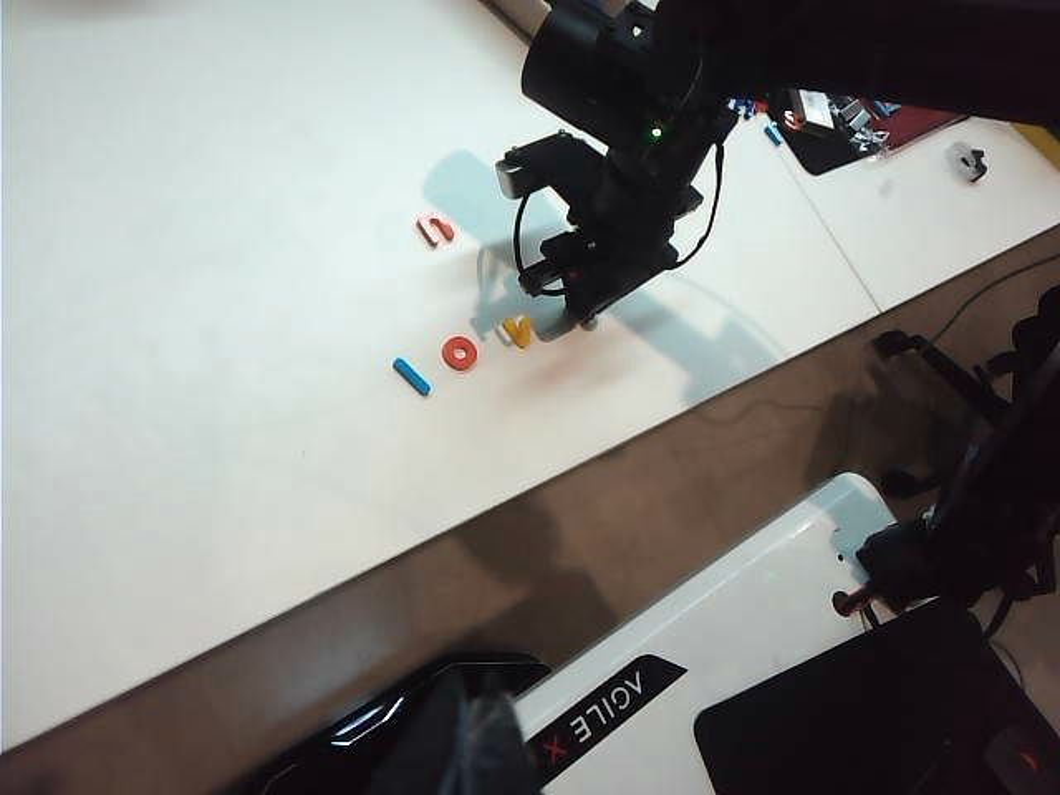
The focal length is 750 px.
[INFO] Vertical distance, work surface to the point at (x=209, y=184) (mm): 0
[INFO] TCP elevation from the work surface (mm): 373
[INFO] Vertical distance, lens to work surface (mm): 471
